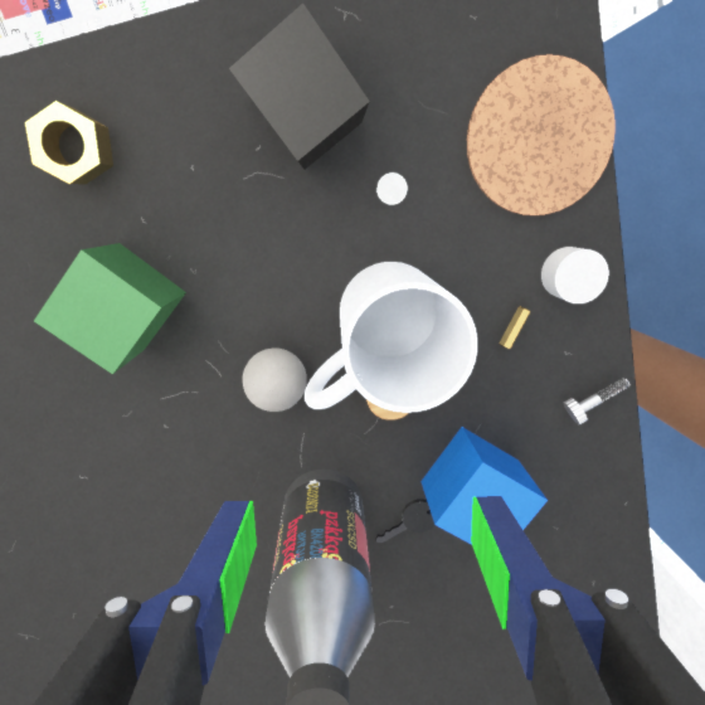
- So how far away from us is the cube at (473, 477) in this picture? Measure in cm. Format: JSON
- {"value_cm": 32.6}
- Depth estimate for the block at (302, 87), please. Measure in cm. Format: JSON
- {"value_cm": 24.4}
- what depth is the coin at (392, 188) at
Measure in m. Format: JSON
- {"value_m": 0.322}
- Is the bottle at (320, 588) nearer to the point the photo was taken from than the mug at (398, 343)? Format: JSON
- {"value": true}
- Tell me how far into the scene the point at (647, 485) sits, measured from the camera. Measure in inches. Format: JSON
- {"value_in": 42.7}
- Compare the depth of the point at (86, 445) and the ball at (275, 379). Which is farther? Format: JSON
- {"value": "point at (86, 445)"}
